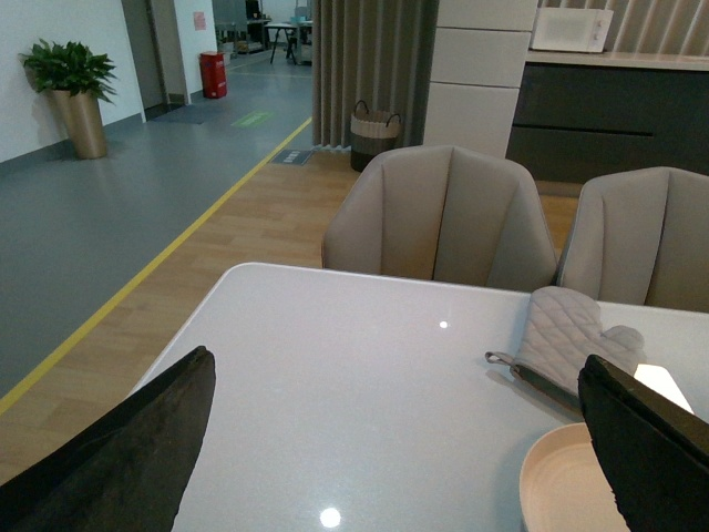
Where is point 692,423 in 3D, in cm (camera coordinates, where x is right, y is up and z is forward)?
(5.9, -2.6, 7.6)

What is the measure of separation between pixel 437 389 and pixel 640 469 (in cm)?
50.4

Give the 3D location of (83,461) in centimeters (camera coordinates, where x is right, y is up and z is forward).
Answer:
(-4.0, -2.8, 6.4)

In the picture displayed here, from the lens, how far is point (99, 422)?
0.239 feet

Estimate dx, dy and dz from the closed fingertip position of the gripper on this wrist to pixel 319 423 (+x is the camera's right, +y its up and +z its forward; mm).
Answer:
(-49, -156, 415)

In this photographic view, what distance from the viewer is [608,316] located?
714 mm

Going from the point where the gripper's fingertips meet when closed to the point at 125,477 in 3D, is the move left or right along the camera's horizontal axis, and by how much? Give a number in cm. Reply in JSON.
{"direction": "left", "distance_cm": 4.4}

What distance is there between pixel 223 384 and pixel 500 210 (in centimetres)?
58.1

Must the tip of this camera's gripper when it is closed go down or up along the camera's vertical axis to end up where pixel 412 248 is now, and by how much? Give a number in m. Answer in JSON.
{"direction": "up", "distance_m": 0.068}

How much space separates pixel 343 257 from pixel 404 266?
133 mm

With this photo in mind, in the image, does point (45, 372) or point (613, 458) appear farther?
point (45, 372)

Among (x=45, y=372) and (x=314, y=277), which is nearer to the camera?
(x=314, y=277)

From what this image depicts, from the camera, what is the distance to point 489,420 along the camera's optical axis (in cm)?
52.4

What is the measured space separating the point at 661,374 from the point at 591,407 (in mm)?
627

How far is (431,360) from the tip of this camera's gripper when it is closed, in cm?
53.3

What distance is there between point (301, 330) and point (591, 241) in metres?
0.554

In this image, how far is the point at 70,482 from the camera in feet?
0.198

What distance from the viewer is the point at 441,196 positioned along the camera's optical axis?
0.854 meters

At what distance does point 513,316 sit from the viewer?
0.713m

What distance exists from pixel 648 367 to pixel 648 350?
42mm

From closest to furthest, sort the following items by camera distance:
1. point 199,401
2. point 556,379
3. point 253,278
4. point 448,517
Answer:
point 199,401 < point 448,517 < point 556,379 < point 253,278

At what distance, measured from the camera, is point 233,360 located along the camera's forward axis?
2.009 ft

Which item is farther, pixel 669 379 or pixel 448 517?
pixel 669 379

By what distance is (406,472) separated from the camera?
462mm

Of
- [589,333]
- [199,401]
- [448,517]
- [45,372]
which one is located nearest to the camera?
[199,401]

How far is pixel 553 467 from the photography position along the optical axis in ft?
1.496

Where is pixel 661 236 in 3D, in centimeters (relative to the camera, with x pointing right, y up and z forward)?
(56.6, 6.5, 80.5)
